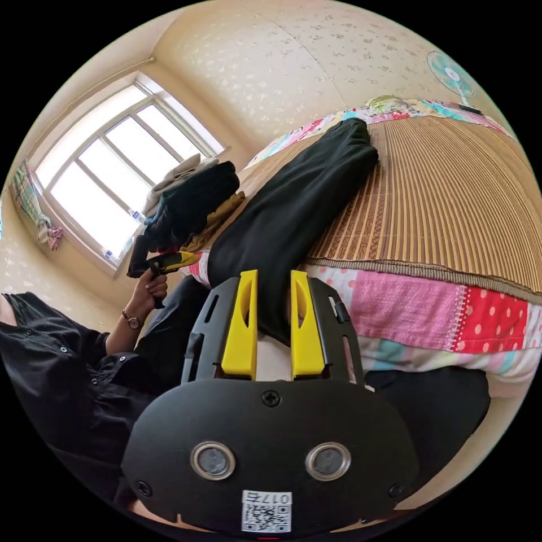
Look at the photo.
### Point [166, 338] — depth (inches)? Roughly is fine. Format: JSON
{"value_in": 14}

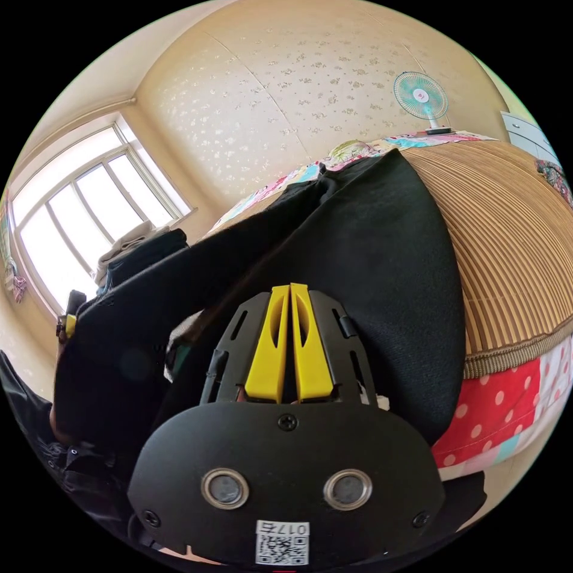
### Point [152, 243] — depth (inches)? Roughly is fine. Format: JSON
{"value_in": 18}

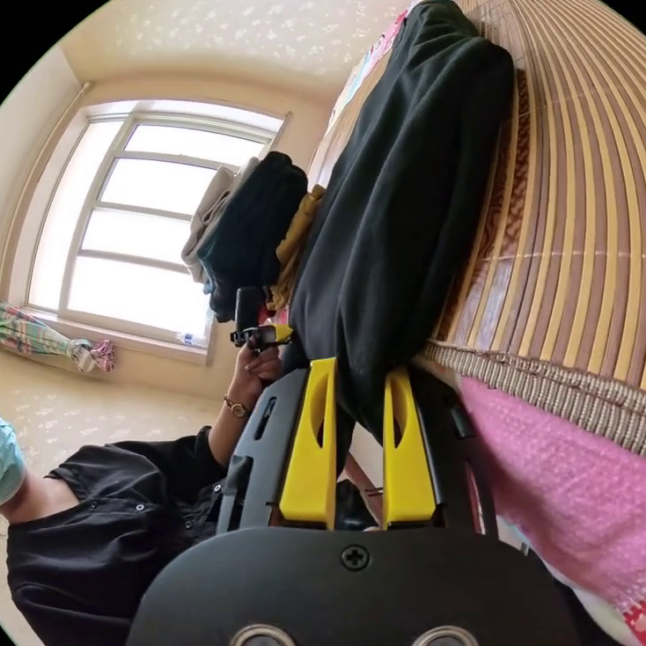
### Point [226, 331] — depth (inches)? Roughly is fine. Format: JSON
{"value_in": 69}

